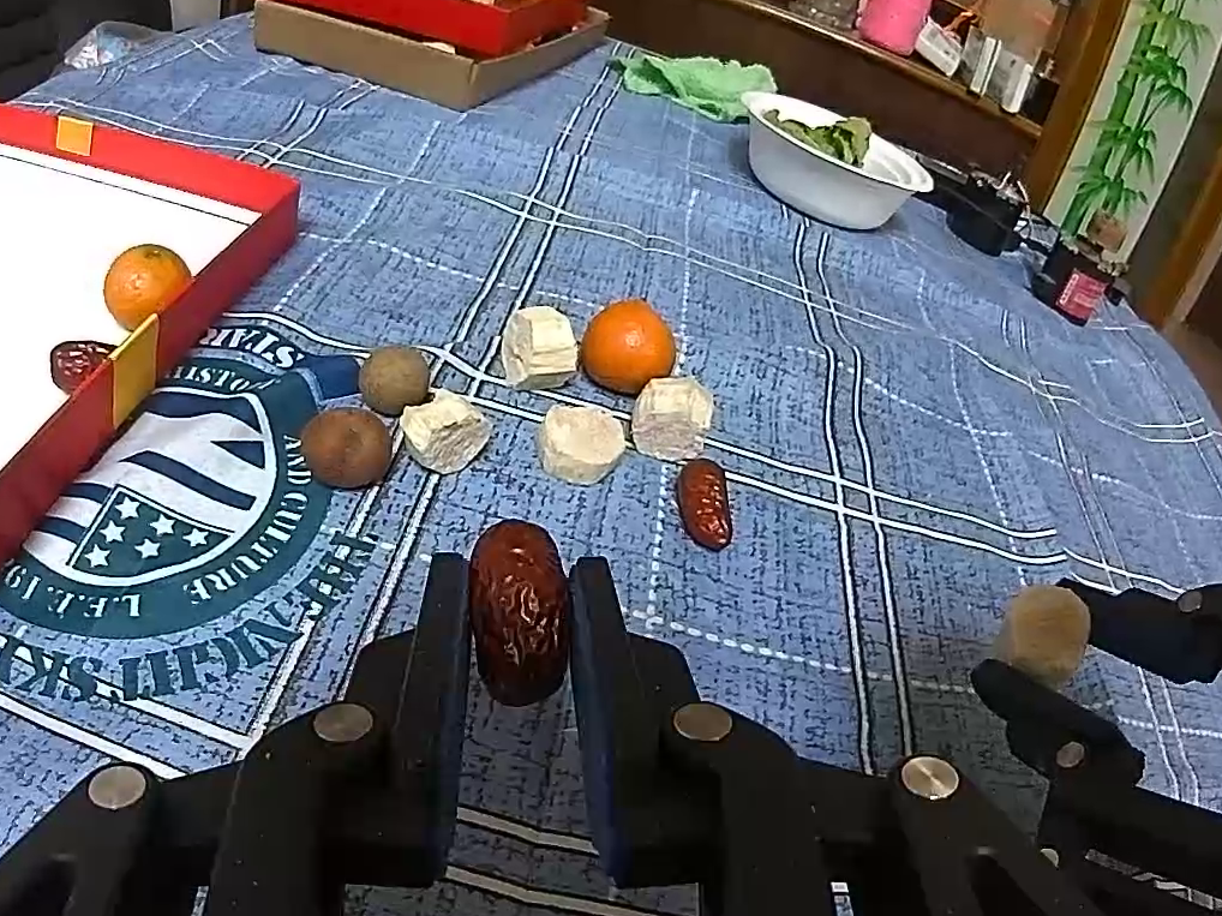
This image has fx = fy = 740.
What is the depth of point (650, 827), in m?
0.068
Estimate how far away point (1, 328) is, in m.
0.224
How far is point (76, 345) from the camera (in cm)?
21.0
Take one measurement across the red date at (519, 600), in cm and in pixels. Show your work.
True size ≈ 3.1 cm
Endpoints: (519, 521), (519, 706)
Apparent size = 706 − 521 = 185 px
